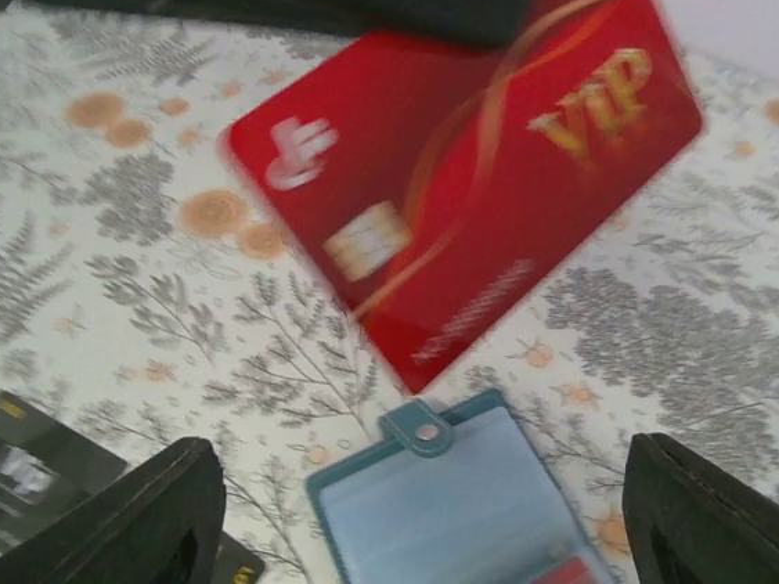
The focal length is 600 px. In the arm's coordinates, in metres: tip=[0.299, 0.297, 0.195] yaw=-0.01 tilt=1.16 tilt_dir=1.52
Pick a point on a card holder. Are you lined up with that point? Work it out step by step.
Card holder: at (442, 507)
Where the gripper would land if lowered vertically: below the picture
Gap right in the picture ≈ 0.015 m
Gap up in the picture ≈ 0.050 m
Picture right, in the arm's axes = (cos(yaw), sin(yaw)) = (cos(-0.01), sin(-0.01)) = (1.000, -0.010)
Picture up, in the arm's axes = (-sin(yaw), cos(yaw)) = (0.010, 1.000)
Move = gap right × picture right + gap up × picture up = 0.015 × (1.000, -0.010) + 0.050 × (0.010, 1.000) = (0.015, 0.050) m
Target = tip + move = (0.299, 0.297) + (0.015, 0.050) = (0.314, 0.347) m
Length of the move = √(0.015² + 0.050²) = 0.052 m
Lined up (within 0.02 m)? 0.052 ≥ 0.02, so no
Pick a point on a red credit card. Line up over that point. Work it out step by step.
Red credit card: at (442, 161)
Where the gripper would land if lowered vertically: below the picture
Gap right in the picture ≈ 0.000 m
Gap up in the picture ≈ 0.035 m
Picture right, in the arm's axes = (cos(yaw), sin(yaw)) = (cos(-0.01), sin(-0.01)) = (1.000, -0.010)
Picture up, in the arm's axes = (-sin(yaw), cos(yaw)) = (0.010, 1.000)
Move = gap right × picture right + gap up × picture up = 0.000 × (1.000, -0.010) + 0.035 × (0.010, 1.000) = (0.000, 0.035) m
Target = tip + move = (0.299, 0.297) + (0.000, 0.035) = (0.299, 0.332) m
Length of the move = √(0.000² + 0.035²) = 0.035 m
Lined up before moving (within 0.02 m)? 0.035 ≥ 0.02, so no
